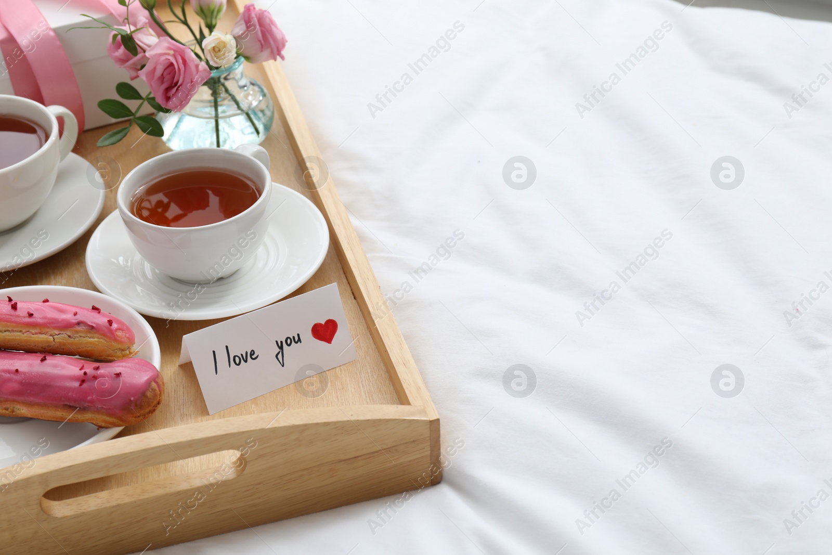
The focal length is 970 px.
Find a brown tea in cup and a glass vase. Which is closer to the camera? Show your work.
Brown tea in cup: at (194, 198), depth ≈ 58.2 cm
Glass vase: at (221, 113), depth ≈ 70.6 cm
Comparison: 58.2 < 70.6
Answer: brown tea in cup
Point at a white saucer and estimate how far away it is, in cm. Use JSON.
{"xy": [223, 295], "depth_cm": 58.2}
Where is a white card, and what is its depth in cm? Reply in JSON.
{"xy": [269, 347], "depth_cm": 56.0}
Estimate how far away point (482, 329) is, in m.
0.627
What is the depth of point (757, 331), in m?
0.624
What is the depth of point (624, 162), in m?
0.759
